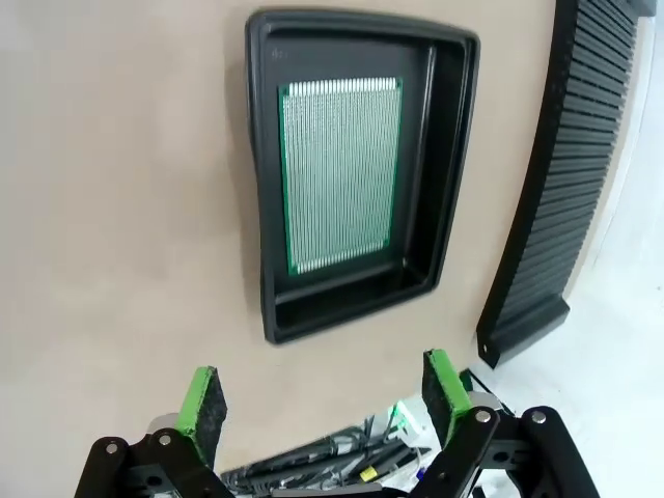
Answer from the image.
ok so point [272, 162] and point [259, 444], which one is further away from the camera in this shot That would be point [259, 444].
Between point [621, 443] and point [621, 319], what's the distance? About 609 millimetres.
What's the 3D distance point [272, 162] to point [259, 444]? My estimate is 277 millimetres.
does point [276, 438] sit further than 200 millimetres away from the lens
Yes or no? Yes
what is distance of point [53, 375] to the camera 189 millimetres, roughly.
